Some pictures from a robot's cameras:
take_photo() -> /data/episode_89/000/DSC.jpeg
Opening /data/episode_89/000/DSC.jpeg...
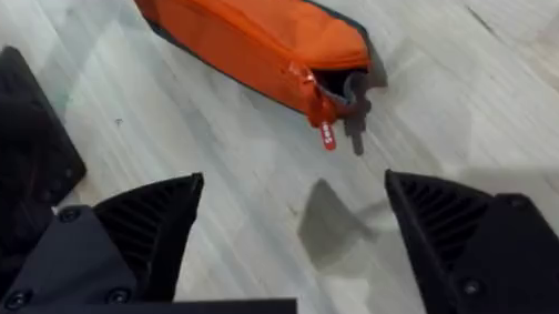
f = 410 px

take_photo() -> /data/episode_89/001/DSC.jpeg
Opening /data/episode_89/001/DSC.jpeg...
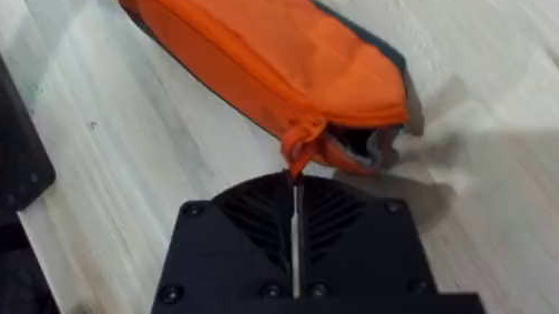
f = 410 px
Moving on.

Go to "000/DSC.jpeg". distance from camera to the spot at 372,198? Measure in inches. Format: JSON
{"value_in": 13}
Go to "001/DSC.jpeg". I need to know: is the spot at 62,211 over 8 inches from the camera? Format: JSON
{"value": true}
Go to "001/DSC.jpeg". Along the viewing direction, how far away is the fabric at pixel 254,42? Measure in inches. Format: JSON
{"value_in": 8}
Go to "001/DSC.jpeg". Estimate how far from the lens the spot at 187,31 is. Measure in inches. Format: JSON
{"value_in": 9}
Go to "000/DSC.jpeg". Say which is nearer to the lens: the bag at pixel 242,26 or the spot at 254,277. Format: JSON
{"value": "bag at pixel 242,26"}
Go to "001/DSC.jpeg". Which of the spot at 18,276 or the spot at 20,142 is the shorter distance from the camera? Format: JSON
{"value": "spot at 20,142"}
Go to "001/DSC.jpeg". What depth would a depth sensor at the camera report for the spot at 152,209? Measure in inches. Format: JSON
{"value_in": 14}
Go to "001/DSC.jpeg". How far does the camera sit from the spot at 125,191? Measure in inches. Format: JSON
{"value_in": 14}
